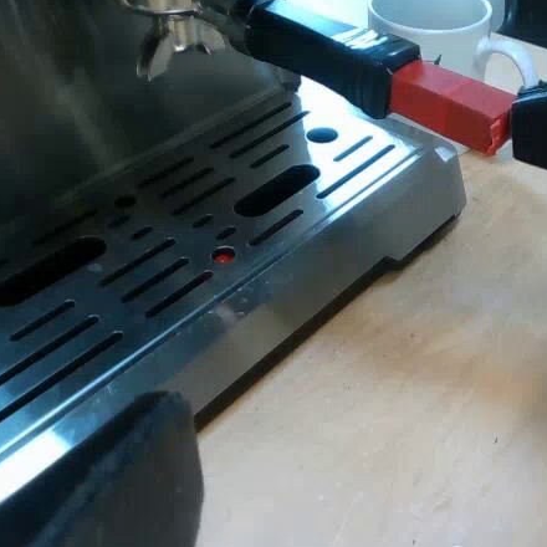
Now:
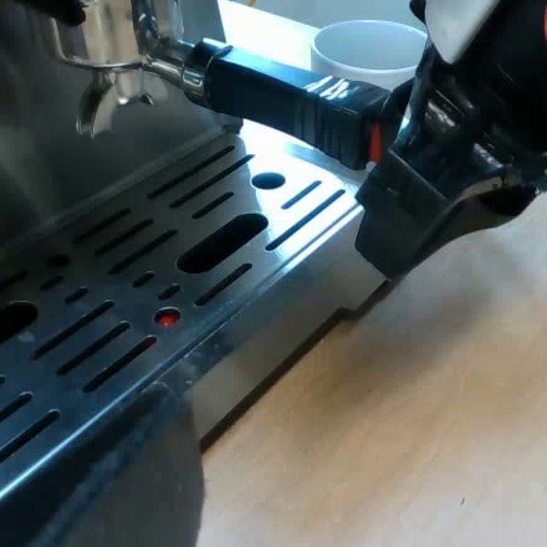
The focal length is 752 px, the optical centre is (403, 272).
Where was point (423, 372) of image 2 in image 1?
[464, 321]
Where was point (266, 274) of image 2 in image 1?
[316, 219]
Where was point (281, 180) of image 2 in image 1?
[334, 135]
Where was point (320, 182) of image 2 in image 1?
[371, 137]
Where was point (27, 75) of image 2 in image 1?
[100, 25]
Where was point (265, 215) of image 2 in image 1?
[317, 167]
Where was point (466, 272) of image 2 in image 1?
[512, 231]
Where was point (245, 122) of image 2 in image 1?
[303, 80]
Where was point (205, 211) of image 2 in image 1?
[262, 162]
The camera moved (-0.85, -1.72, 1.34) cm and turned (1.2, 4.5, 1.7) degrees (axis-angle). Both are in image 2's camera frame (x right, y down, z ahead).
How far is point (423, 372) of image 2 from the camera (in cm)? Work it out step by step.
Match in image 1: (464, 321)
Lens distortion: small
With the camera's turn undone = (464, 321) rotated by (-1.2, -4.5, -1.7) degrees = (407, 336)
Disparity in y = 336 − 372 = -36 px
Pixels from centre = 336 − 272 = 64 px
Depth = (focal length × move down − pixels from centre × move ahead) / disparity = (752 × (-1.72) − 64 × 1.34) / (-36) = (-1293.44 − 85.76) / (-36) = -1379.2 / (-36) = 38.3 cm
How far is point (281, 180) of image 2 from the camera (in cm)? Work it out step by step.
Match in image 1: (334, 135)
Lens distortion: small
With the camera's turn undone = (334, 135) rotated by (-1.2, -4.5, -1.7) degrees = (270, 153)
Disparity in y = 153 − 180 = -27 px
Pixels from centre = 153 − 272 = -119 px
Depth = (focal length × move down − pixels from centre × move ahead) / disparity = (752 × (-1.72) − (-119) × 1.34) / (-27) = (-1293.44 − (-159.46)) / (-27) = -1133.98 / (-27) = 42.0 cm
